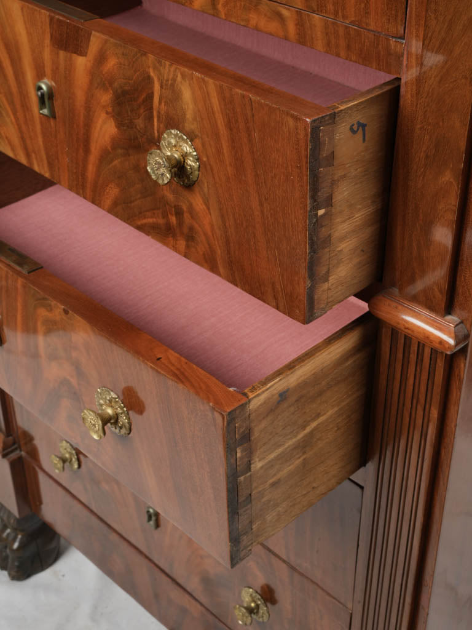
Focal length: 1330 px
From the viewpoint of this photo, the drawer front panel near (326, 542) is 145cm away.
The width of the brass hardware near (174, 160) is 5cm.
